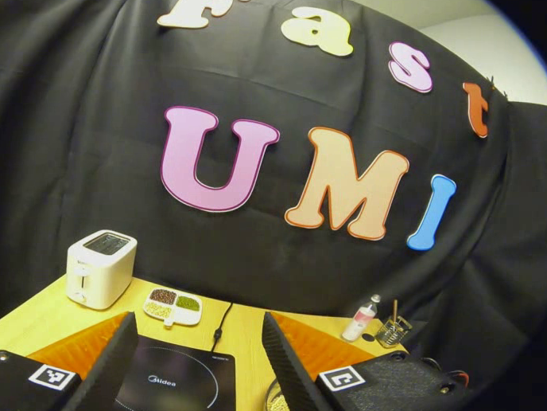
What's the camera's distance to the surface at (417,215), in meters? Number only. 0.778
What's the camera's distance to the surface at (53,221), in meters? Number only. 0.551
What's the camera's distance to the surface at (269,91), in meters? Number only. 0.645
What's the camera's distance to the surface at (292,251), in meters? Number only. 0.728
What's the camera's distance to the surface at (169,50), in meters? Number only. 0.589
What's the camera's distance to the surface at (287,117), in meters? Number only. 0.659
